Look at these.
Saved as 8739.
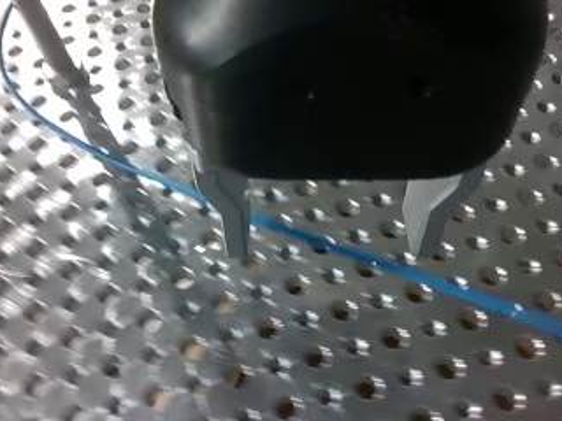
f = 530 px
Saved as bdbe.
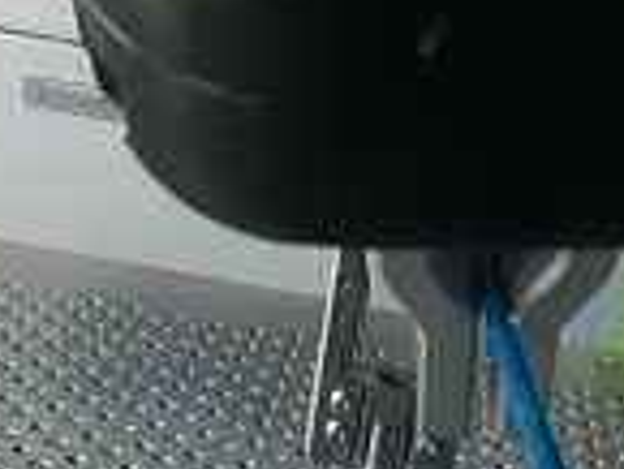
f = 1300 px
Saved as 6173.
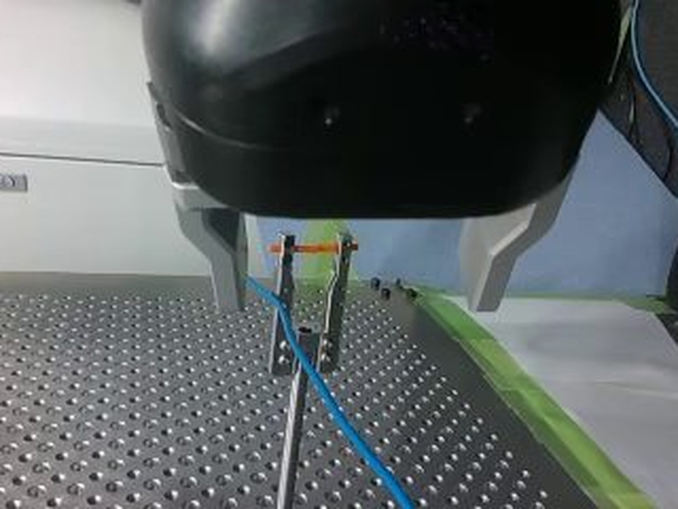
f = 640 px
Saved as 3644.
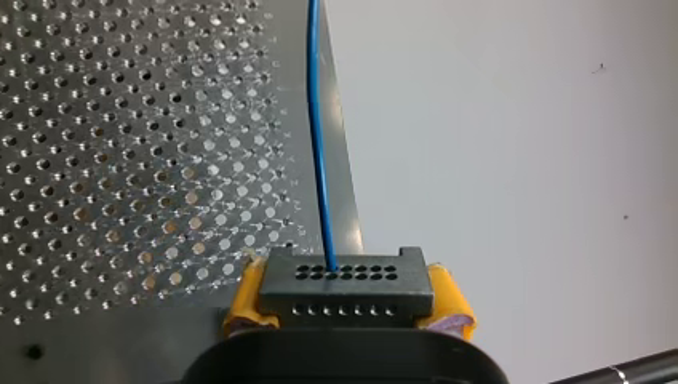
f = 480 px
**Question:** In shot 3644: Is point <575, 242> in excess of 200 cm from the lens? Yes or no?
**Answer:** no

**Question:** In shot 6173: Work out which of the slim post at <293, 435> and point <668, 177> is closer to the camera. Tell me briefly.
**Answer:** Pretty sure it's the slim post at <293, 435>.

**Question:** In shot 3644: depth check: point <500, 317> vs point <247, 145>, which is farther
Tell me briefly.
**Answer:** Point <500, 317> lies farther out.

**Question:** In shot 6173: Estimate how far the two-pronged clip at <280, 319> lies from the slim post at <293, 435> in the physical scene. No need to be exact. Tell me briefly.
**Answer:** approx 6 cm

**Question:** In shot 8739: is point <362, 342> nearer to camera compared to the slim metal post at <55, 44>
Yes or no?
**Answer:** yes

